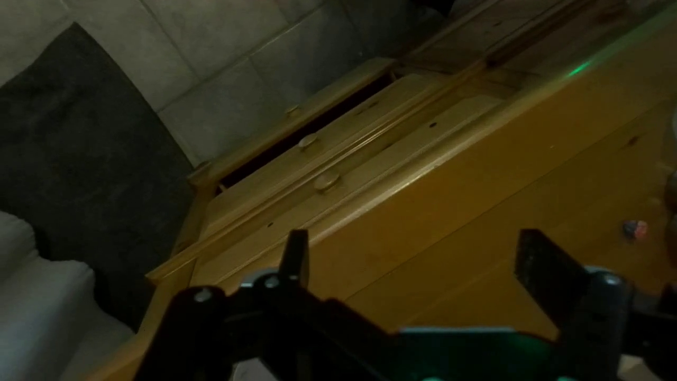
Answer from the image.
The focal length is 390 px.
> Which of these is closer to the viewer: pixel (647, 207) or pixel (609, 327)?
pixel (609, 327)
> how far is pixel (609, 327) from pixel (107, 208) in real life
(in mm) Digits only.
1366
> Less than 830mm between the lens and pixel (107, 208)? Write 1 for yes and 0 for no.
0
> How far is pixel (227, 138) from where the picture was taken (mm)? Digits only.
1193
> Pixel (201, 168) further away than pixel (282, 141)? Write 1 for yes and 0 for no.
1
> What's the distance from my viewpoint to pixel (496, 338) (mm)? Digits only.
94
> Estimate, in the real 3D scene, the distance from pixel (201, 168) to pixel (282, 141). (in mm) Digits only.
353
